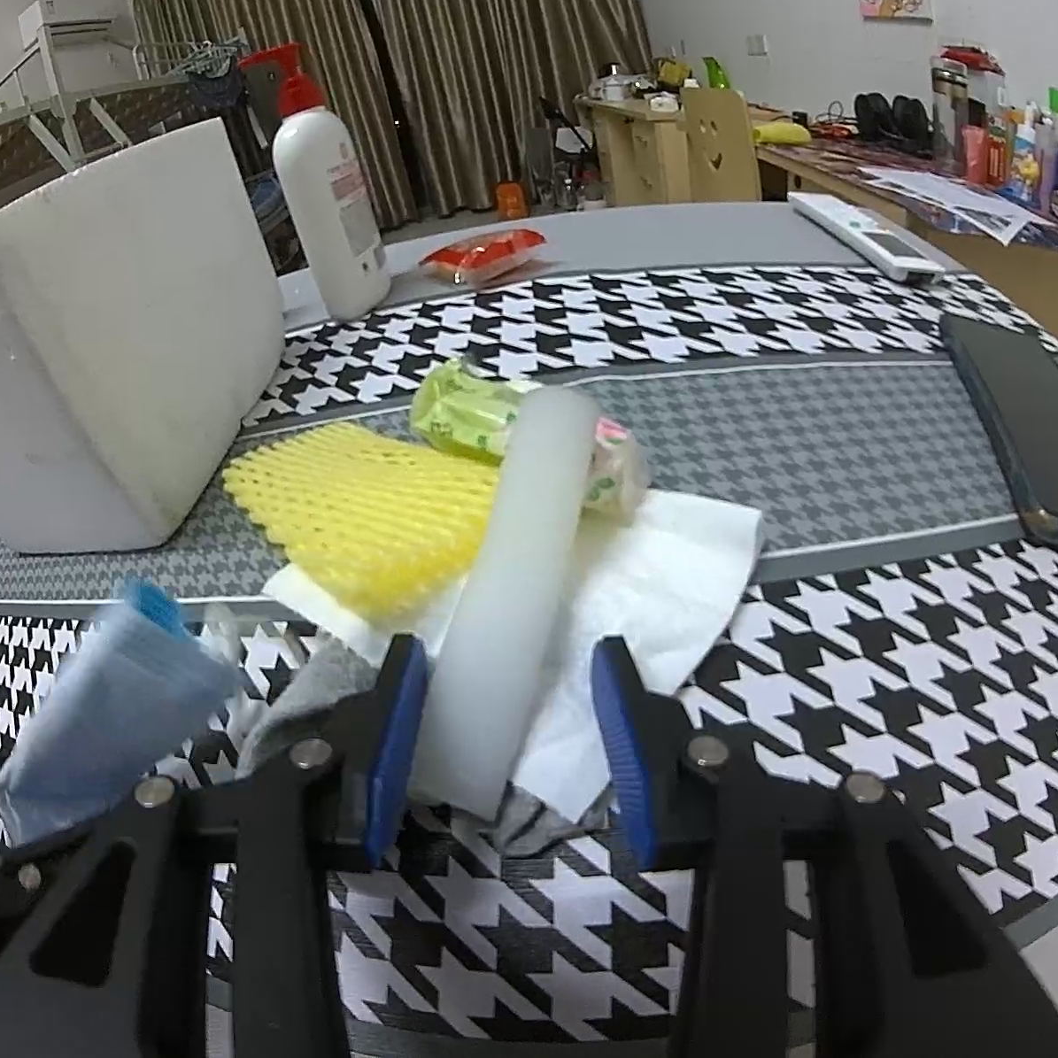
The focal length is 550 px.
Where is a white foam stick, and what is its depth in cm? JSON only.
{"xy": [484, 691], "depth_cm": 11.0}
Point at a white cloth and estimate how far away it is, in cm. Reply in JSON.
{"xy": [661, 580], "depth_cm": 13.5}
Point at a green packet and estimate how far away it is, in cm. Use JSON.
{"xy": [464, 413], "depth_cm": 16.4}
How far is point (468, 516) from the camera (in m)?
0.14
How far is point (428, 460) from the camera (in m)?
0.17
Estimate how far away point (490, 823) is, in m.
0.11
